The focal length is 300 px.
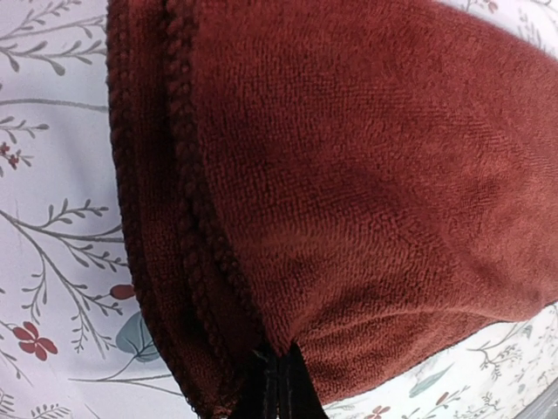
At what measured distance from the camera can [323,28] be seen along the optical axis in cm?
7.9

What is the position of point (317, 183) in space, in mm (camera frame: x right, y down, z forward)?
(12, -6, 88)

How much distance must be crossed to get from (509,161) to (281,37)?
4.27 inches

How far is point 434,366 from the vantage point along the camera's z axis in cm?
12.8

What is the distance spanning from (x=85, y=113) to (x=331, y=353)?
114mm

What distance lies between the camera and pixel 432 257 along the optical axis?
0.308 feet

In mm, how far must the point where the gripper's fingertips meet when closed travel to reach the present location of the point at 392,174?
73

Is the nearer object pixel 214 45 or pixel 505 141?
pixel 214 45

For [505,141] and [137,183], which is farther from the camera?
[505,141]

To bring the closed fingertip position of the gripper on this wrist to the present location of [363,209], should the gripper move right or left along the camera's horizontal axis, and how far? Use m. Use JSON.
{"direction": "right", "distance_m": 0.026}

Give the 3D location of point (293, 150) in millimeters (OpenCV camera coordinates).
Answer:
(5, -16, 85)

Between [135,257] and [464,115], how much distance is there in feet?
0.405

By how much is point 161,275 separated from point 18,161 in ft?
0.193

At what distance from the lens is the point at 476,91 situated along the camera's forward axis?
9.3 cm

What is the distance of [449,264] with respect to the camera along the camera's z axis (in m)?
0.097

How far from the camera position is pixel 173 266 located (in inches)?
3.24

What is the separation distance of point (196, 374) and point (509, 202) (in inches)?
5.89

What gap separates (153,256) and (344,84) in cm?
7.7

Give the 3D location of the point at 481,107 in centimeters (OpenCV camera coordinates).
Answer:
(8.1, -3.9, 9.4)

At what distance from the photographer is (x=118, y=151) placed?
7.4cm

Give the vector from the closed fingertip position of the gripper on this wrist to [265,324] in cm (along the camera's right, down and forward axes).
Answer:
(-0.4, -1.5, -0.7)

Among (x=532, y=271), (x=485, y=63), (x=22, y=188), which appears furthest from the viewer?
(x=532, y=271)

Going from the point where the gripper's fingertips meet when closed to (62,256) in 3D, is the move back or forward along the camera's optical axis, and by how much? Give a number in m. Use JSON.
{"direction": "back", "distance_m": 0.017}

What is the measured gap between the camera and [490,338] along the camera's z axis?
0.139 m

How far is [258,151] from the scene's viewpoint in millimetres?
83

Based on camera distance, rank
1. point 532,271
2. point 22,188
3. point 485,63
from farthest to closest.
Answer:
point 532,271
point 485,63
point 22,188
